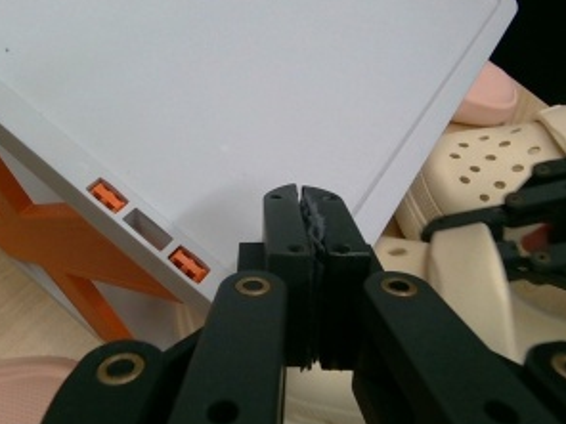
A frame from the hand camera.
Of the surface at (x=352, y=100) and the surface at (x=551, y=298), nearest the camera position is the surface at (x=352, y=100).
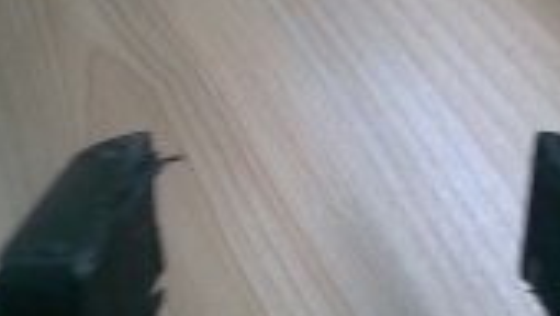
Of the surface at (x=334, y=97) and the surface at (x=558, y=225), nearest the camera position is the surface at (x=558, y=225).
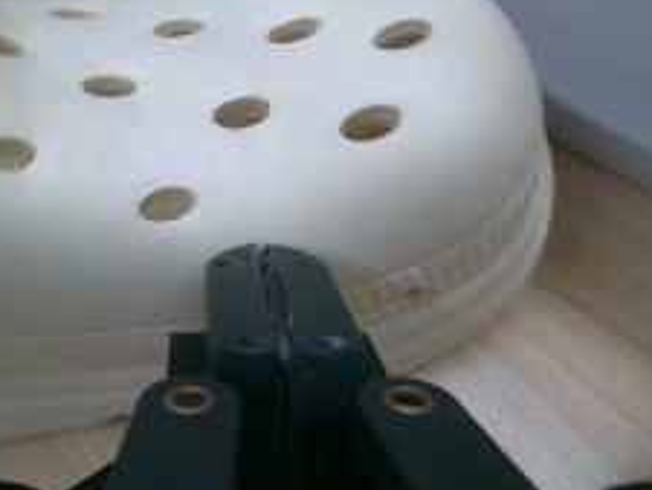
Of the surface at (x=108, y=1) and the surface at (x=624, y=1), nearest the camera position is the surface at (x=108, y=1).
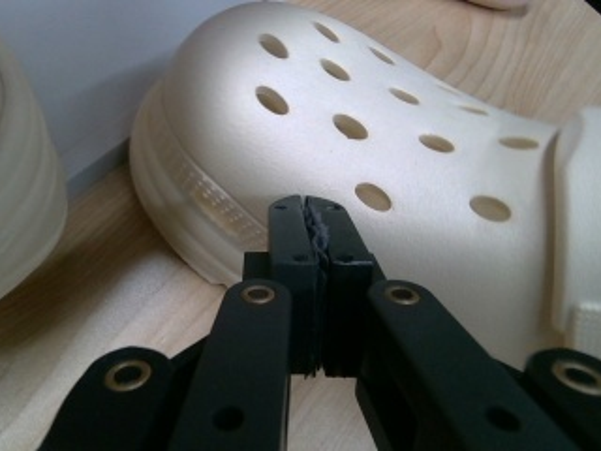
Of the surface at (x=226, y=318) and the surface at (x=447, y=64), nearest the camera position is the surface at (x=226, y=318).
